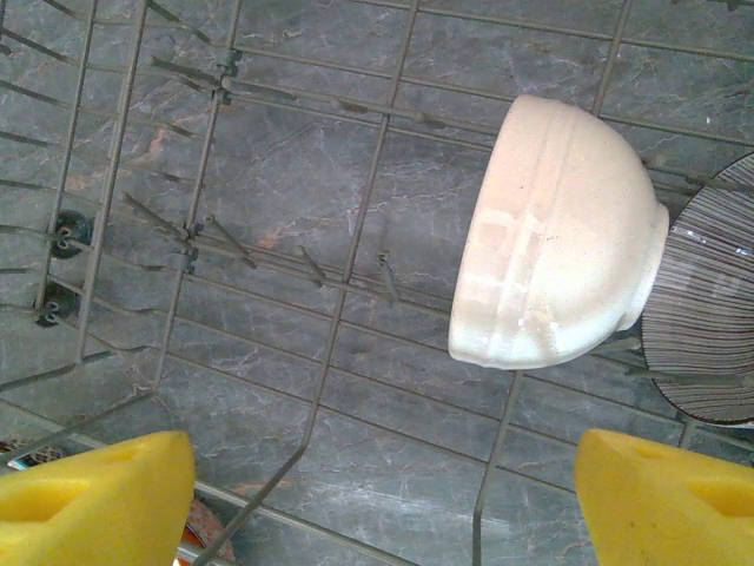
Which object is closer to the gripper's fingertips in 3D space, the cream-pink bowl at pixel <554, 249> or the dark striped bowl at pixel <707, 318>?
the cream-pink bowl

Judging by the photo, is the dish rack at pixel <342, 294> more to the left or more to the right than the cream-pink bowl at pixel <554, 249>?
left

In comparison to the dish rack at pixel <342, 294>, how is the cream-pink bowl at pixel <554, 249> placed relative to the camera: closer or farther?
closer

